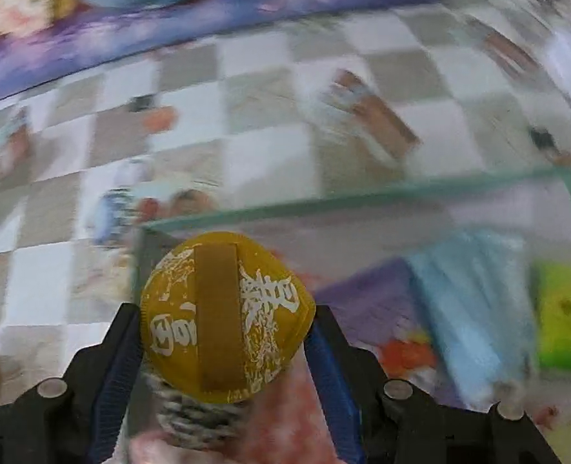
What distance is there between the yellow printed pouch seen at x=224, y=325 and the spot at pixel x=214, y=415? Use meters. Roughly 0.082 m
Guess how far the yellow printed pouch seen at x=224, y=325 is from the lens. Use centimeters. Roughly 11.0 cm
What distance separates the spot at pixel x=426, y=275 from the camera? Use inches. Roughly 8.3 in
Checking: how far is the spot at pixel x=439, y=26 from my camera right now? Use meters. Roughly 0.340 m
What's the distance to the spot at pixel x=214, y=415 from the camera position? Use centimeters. Roughly 16.7 cm
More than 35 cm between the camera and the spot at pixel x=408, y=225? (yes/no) No
